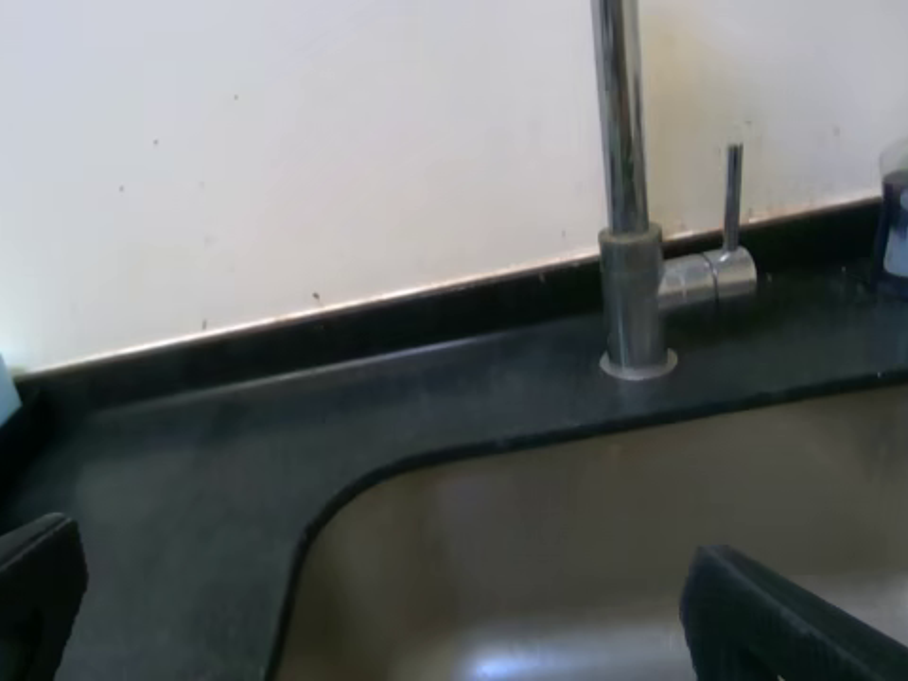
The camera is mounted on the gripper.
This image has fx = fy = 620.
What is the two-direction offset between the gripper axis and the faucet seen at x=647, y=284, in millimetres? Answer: 156 millimetres right, 69 millimetres down.
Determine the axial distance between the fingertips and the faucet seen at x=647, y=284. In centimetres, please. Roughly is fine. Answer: 28 centimetres.
